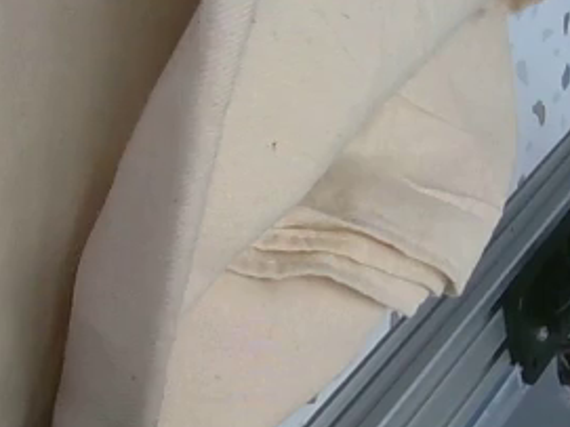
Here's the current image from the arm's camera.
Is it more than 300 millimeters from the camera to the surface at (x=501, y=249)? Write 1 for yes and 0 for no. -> 1
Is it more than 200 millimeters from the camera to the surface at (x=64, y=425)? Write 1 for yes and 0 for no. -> 0
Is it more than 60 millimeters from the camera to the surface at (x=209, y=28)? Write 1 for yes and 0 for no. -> 1
